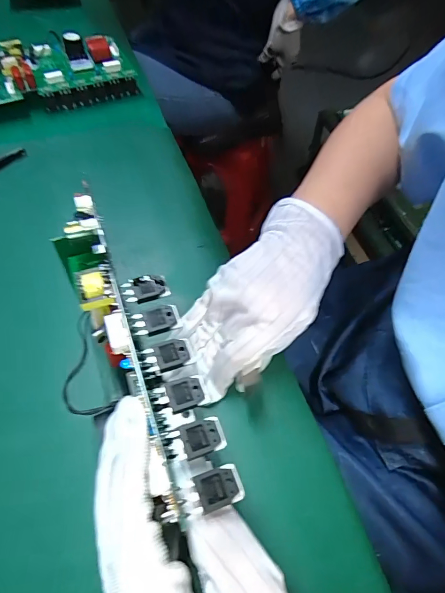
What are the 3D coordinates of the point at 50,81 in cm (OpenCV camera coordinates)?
(-22.4, -27.8, 50.1)

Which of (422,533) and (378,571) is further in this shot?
(422,533)

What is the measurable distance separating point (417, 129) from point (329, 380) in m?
0.254

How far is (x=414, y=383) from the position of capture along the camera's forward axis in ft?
0.991

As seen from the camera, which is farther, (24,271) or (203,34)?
(203,34)

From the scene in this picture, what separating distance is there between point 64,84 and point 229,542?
22.10 inches

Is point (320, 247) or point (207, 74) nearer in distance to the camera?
point (320, 247)

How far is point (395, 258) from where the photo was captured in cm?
48.9

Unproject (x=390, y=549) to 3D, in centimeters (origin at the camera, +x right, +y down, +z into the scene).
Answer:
(15.3, 23.1, 32.8)

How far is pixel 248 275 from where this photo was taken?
0.922 ft

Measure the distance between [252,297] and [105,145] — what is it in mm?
339

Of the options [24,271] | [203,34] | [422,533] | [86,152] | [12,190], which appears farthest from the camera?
[203,34]

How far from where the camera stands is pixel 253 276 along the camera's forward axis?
279 millimetres

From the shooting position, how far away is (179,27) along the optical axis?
0.777 metres

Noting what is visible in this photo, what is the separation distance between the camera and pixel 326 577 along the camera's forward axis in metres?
0.231

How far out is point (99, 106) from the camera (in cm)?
53.5

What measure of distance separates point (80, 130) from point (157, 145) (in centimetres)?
11.1

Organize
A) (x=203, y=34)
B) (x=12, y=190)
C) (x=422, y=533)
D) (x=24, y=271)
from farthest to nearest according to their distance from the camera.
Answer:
(x=203, y=34), (x=12, y=190), (x=24, y=271), (x=422, y=533)

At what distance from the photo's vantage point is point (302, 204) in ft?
1.004

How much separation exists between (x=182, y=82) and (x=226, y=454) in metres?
0.781

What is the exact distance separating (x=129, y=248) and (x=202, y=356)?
6.20 inches

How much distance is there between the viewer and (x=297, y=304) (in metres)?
0.276

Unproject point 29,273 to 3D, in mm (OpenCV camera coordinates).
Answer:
(-192, -22, 372)
